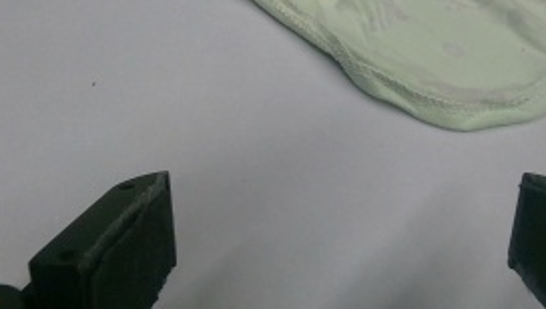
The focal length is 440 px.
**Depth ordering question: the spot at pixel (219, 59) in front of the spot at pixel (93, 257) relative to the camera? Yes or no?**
No.

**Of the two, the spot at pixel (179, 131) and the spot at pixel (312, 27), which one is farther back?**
The spot at pixel (312, 27).

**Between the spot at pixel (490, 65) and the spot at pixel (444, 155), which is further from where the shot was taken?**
The spot at pixel (490, 65).

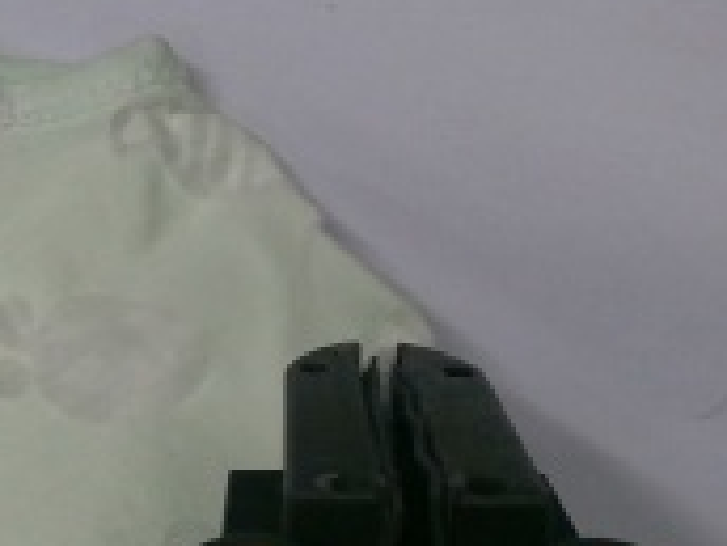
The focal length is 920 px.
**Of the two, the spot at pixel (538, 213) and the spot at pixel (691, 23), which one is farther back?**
The spot at pixel (691, 23).

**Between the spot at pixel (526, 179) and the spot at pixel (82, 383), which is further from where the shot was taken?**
The spot at pixel (526, 179).

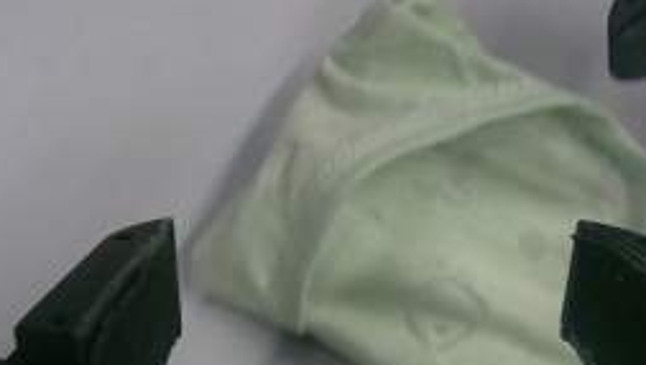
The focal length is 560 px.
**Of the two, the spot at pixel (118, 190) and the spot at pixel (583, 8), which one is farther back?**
The spot at pixel (583, 8).

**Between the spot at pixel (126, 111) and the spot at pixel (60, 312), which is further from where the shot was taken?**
The spot at pixel (126, 111).

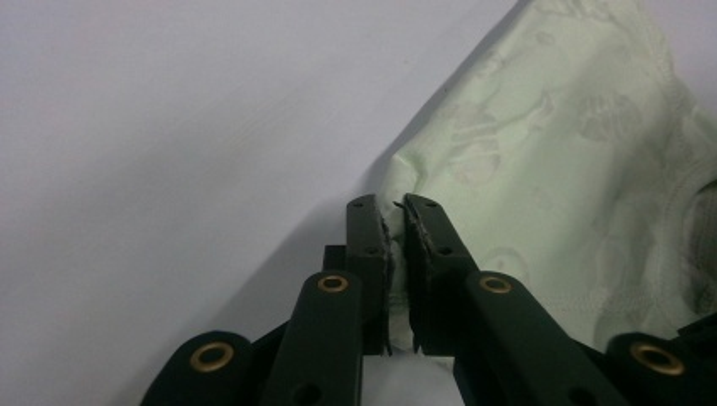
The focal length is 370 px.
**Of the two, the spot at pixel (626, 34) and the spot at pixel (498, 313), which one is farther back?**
The spot at pixel (626, 34).

